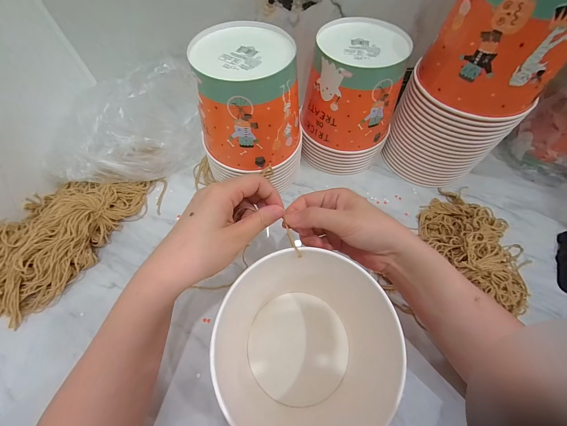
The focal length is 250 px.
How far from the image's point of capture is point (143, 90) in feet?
1.319

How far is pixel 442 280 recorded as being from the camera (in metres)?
0.251

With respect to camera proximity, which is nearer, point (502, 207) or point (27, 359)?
point (27, 359)

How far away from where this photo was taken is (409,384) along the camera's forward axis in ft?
1.031

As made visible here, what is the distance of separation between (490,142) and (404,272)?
10.90 inches

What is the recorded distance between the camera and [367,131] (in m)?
0.396

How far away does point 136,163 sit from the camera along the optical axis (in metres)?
0.421

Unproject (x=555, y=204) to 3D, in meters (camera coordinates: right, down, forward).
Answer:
(0.483, -0.014, 0.448)

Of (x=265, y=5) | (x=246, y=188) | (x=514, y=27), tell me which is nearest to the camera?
(x=246, y=188)

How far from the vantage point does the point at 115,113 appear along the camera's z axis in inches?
16.36

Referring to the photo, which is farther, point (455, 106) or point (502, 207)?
point (502, 207)

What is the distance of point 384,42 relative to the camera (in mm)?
359

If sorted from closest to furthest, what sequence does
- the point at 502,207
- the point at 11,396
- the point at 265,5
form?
the point at 11,396, the point at 265,5, the point at 502,207

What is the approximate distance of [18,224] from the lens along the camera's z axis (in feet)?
1.190

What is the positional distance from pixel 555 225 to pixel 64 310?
77.7 centimetres

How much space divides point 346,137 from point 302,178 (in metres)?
0.105

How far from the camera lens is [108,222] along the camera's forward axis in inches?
15.56

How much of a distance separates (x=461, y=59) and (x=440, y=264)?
0.251m

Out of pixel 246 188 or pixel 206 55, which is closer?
pixel 246 188

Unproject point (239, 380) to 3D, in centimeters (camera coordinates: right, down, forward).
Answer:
(-4.5, 17.1, 25.8)

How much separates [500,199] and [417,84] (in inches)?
10.38

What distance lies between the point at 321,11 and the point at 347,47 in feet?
0.356

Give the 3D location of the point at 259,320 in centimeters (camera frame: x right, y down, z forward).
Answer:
(-3.2, 14.4, 33.8)
